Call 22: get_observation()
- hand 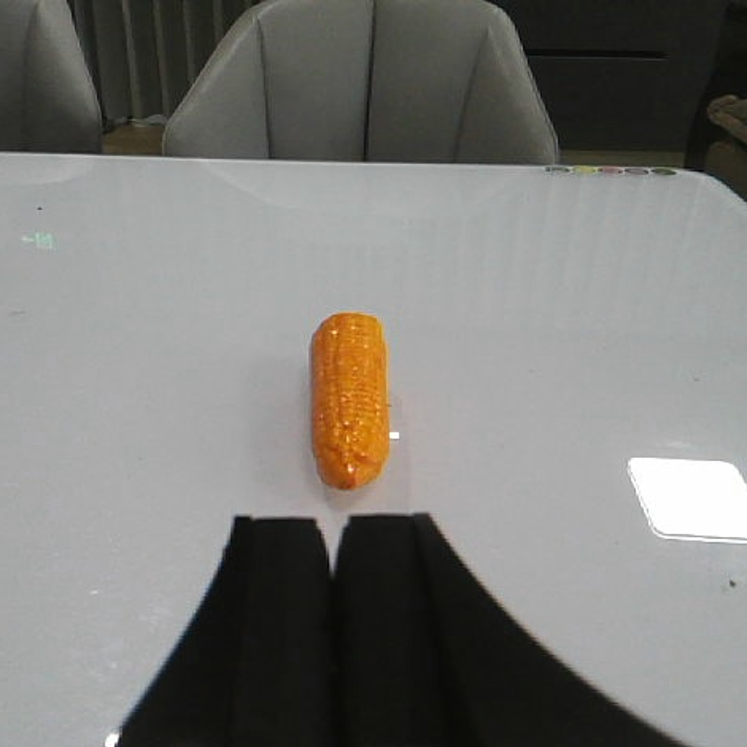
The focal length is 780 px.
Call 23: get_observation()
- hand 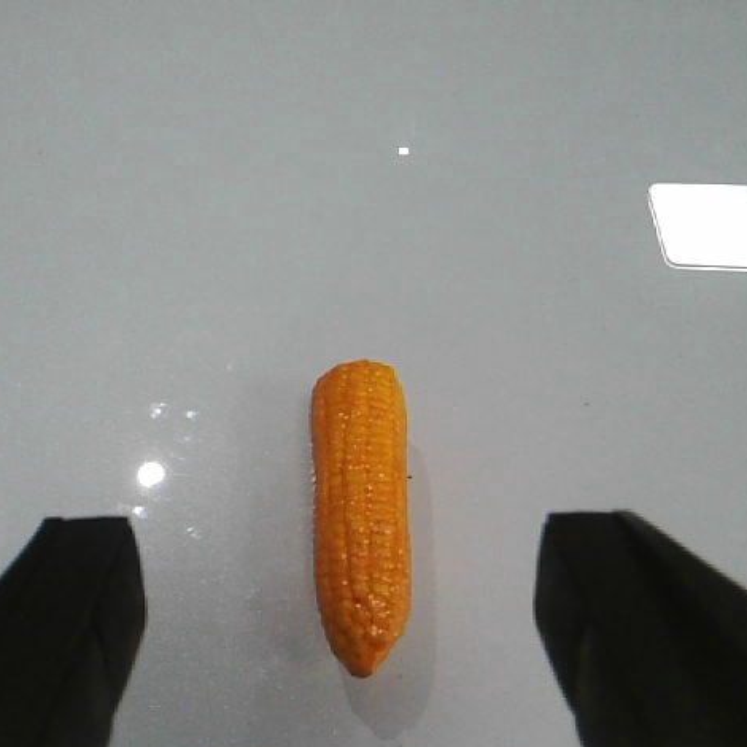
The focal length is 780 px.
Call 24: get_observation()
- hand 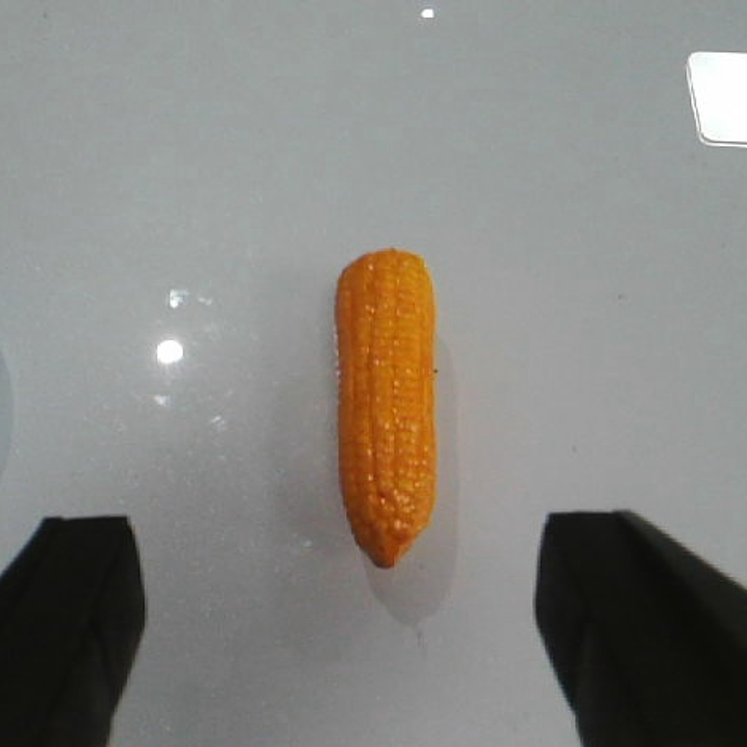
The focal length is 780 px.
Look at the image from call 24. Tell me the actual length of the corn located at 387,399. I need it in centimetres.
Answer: Based on the photo, the length of the corn located at 387,399 is estimated at 13.5 centimetres.
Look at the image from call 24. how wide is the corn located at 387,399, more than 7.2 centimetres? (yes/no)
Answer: No
